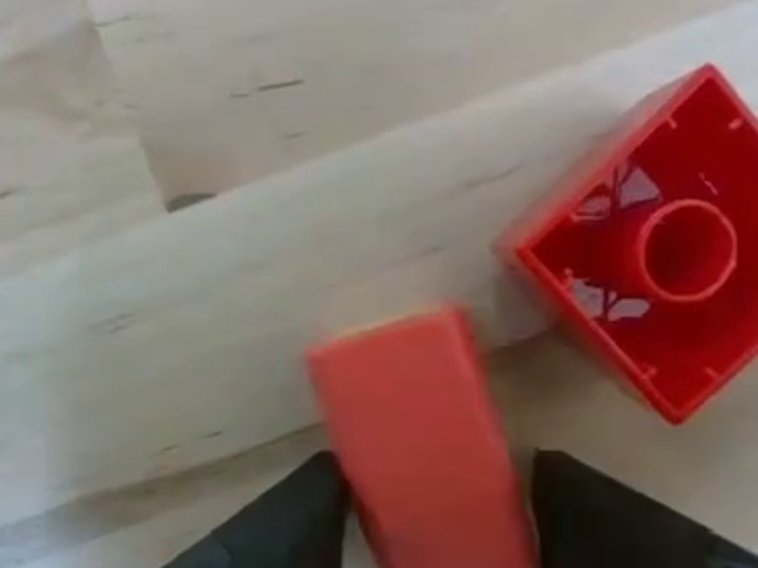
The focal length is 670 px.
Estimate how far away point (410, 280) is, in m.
0.095
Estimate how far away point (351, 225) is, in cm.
9.3
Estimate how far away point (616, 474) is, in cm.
10.2
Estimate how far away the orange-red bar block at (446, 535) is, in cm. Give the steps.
Actual span ~ 2.1 cm
Edges: (378, 558), (524, 510)
Span in pixels = sqrt((524 - 378)**2 + (558 - 510)**2) = 154 px
Distance = focal length * actual span / span in pixels = 670 * 2.1 / 154 = 9.1 cm
